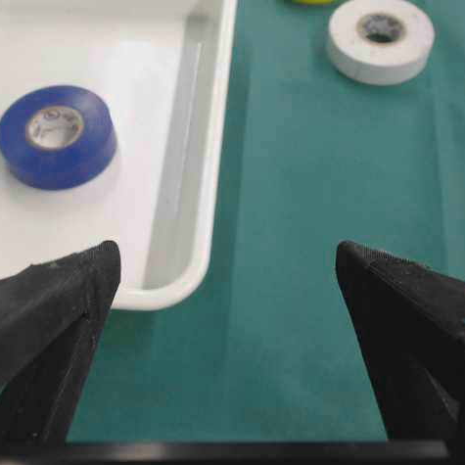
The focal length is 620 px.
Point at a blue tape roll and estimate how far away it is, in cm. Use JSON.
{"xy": [56, 136], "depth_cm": 42.0}
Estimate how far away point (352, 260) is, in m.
0.148
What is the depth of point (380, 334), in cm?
13.7
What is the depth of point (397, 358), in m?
0.133
